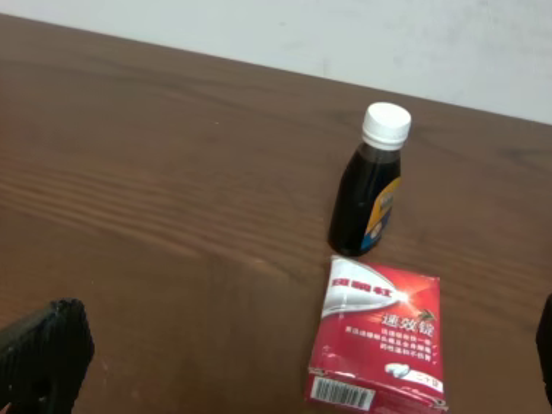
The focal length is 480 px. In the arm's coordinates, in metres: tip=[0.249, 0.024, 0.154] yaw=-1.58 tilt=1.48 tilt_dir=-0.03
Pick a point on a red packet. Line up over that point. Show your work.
Red packet: at (376, 362)
Where the gripper would land: below the image
Gap right in the image: about 0.059 m
Gap up in the image: about 0.085 m
Image right, in the arm's axes = (cos(yaw), sin(yaw)) = (cos(-1.58), sin(-1.58)) = (-0.009, -1.000)
Image up, in the arm's axes = (-sin(yaw), cos(yaw)) = (1.000, -0.009)
Move = gap right * image right + gap up * image up = 0.059 * (-0.009, -1.000) + 0.085 * (1.000, -0.009) = (0.084, -0.060) m
Goal = tip + move = (0.249, 0.024) + (0.084, -0.060) = (0.333, -0.036) m
Length of the move = sqrt(0.084^2 + (-0.060)^2) = 0.103 m
Lined up before the move (within 0.02 m)? 0.103 >= 0.02, so no
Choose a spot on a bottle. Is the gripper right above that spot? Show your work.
Bottle: at (369, 182)
Where the gripper would land: below the image
Gap right in the image: about 0.061 m
Gap up in the image: about 0.200 m
Image right, in the arm's axes = (cos(yaw), sin(yaw)) = (cos(-1.58), sin(-1.58)) = (-0.009, -1.000)
Image up, in the arm's axes = (-sin(yaw), cos(yaw)) = (1.000, -0.009)
Move = gap right * image right + gap up * image up = 0.061 * (-0.009, -1.000) + 0.200 * (1.000, -0.009) = (0.199, -0.063) m
Goal = tip + move = (0.249, 0.024) + (0.199, -0.063) = (0.448, -0.039) m
Length of the move = sqrt(0.199^2 + (-0.063)^2) = 0.209 m
Lined up (within 0.02 m)? 0.209 >= 0.02, so no
